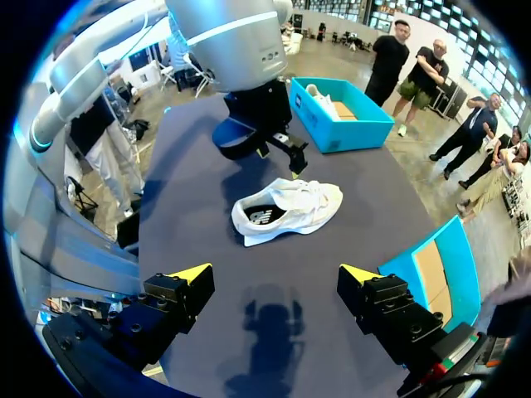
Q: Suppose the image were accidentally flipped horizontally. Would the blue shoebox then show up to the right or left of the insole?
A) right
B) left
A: B
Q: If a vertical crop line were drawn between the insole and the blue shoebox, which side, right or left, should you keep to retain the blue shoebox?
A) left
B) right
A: B
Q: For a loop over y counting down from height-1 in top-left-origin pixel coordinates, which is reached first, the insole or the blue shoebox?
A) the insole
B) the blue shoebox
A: A
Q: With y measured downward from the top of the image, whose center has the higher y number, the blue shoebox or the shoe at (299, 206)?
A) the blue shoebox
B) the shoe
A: B
